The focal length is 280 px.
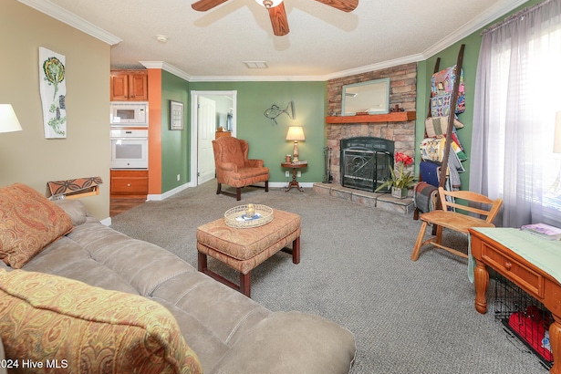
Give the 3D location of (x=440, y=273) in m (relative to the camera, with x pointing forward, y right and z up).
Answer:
(2.37, 1.34, -0.72)

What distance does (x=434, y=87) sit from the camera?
3.98 meters

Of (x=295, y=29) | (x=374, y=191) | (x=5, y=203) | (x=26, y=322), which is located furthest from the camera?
(x=374, y=191)

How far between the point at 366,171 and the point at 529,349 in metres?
3.93

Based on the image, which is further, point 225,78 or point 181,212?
point 225,78

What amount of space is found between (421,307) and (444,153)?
222 cm

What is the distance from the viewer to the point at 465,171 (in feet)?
11.5

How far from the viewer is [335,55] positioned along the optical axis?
4.46 metres

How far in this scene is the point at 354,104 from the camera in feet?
17.9

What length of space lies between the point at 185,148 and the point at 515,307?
5.76 m

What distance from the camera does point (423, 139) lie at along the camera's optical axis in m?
4.34

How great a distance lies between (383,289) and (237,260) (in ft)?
3.69

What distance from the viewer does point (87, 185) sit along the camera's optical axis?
3.03 metres

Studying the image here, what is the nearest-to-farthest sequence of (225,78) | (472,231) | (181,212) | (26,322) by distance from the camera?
(26,322) → (472,231) → (181,212) → (225,78)

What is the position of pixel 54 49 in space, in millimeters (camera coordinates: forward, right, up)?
(2807, -2286, 1388)

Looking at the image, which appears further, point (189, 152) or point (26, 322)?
point (189, 152)

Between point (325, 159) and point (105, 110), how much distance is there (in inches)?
162

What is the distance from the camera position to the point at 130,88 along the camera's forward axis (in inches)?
196

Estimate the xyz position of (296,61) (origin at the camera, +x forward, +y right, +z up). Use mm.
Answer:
(4851, 283, 2169)

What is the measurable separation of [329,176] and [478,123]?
320 centimetres

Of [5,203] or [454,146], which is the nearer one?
[5,203]

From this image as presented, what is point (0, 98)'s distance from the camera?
2.37 meters

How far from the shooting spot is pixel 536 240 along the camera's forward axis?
5.36 ft
